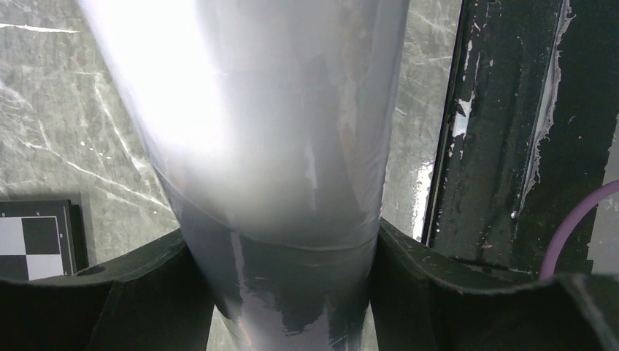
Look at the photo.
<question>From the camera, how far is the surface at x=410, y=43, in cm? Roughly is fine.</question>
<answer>It's roughly 26 cm from the lens.</answer>
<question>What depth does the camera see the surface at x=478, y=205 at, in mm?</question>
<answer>The camera is 261 mm from the surface at x=478, y=205.</answer>
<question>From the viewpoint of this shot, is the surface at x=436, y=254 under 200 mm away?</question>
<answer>yes</answer>
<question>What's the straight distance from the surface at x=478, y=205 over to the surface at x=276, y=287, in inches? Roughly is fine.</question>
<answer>9 in or so.</answer>
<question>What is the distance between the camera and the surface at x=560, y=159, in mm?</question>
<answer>It's 247 mm away.</answer>
